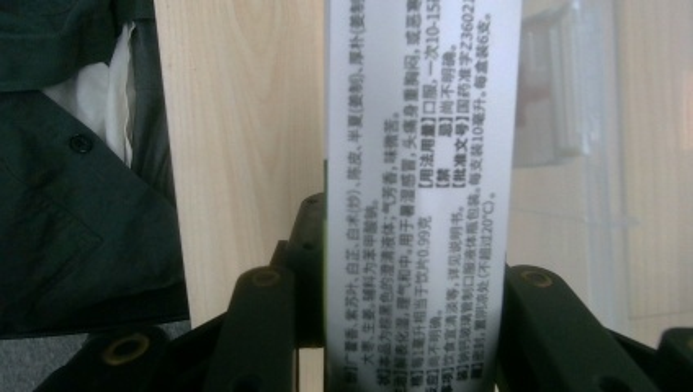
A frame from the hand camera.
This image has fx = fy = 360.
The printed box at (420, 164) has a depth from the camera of 0.056m.
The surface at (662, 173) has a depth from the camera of 0.255m.
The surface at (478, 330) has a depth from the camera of 0.065m.
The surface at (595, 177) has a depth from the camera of 0.252m.
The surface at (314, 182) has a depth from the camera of 0.237m.
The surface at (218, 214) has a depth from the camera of 0.236m.
